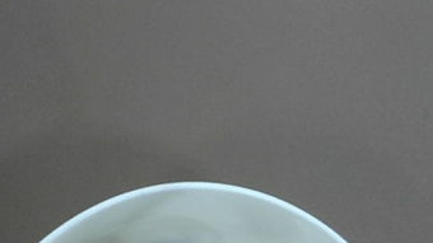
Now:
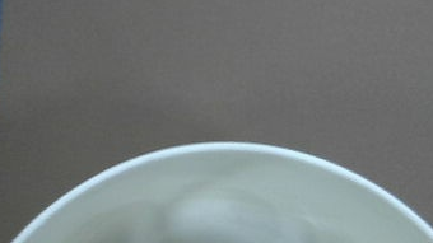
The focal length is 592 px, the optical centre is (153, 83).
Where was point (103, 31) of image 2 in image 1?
[77, 74]
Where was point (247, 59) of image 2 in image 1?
[206, 99]
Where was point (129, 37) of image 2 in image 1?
[100, 80]
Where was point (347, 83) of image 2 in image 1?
[294, 121]
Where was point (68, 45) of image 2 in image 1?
[45, 87]
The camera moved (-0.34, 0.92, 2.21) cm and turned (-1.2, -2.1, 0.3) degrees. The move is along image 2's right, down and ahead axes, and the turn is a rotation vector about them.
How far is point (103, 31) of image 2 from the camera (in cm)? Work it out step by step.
Same point in image 1: (77, 74)
Lens distortion: small
Without the rotation = (77, 74) rotated by (1.2, 2.1, -0.3) degrees = (99, 62)
Disparity in y = 62 − 31 = 31 px
Pixels from centre = 62 − 83 = -21 px
Depth = (focal length × move down − pixels from centre × move ahead) / disparity = (592 × 0.92 − (-21) × 2.21) / 31 = (544.64 − (-46.41)) / 31 = 591.05 / 31 = 19.1 cm
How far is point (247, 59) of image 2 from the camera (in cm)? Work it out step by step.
Same point in image 1: (206, 99)
Lens distortion: small
Without the rotation = (206, 99) rotated by (1.2, 2.1, -0.3) degrees = (228, 86)
Disparity in y = 86 − 59 = 27 px
Pixels from centre = 86 − 83 = 3 px
Depth = (focal length × move down − pixels from centre × move ahead) / disparity = (592 × 0.92 − 3 × 2.21) / 27 = (544.64 − 6.63) / 27 = 538.01 / 27 = 19.9 cm
